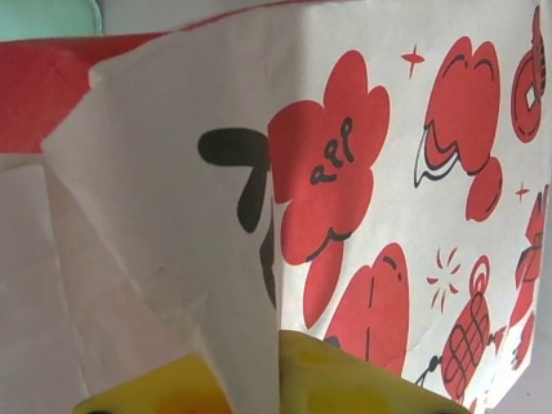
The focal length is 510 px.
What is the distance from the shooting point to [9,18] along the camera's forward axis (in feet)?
1.625

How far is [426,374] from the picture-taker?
0.188m

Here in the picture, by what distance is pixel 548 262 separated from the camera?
298 millimetres

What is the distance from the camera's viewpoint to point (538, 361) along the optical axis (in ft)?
1.040

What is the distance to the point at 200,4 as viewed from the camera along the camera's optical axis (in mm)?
455

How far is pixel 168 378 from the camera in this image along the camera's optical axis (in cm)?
7.4

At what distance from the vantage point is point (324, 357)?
8.0 centimetres

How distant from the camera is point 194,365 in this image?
0.250 feet

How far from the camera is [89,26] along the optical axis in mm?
560

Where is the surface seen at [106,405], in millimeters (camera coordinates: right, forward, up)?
(-22, 67, -26)
